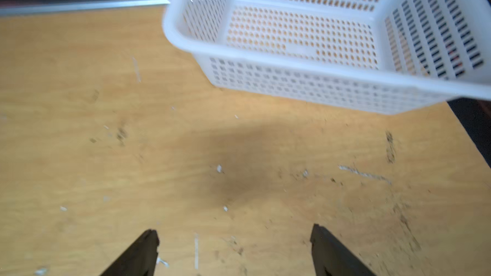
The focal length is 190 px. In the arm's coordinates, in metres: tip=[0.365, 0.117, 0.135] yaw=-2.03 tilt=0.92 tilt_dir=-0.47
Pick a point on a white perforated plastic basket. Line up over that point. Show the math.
White perforated plastic basket: pixel (372, 41)
Going straight down, the gripper lands at: (226, 234)
Offset right in the picture ~ 0.254 m
Offset up in the picture ~ 0.286 m
Picture right, in the arm's axes = (cos(yaw), sin(yaw)) = (cos(-2.03), sin(-2.03)) = (-0.443, -0.896)
Picture up, in the arm's axes = (-sin(yaw), cos(yaw)) = (0.896, -0.443)
Move = offset right * picture right + offset up * picture up = 0.254 * (-0.443, -0.896) + 0.286 * (0.896, -0.443) = (0.144, -0.354) m
Goal = tip + move = (0.365, 0.117) + (0.144, -0.354) = (0.509, -0.237) m
Distance to move = sqrt(0.144**2 + (-0.354)**2) = 0.382 m
Lined up before moving (within 0.02 m)? 0.382 >= 0.02, so no
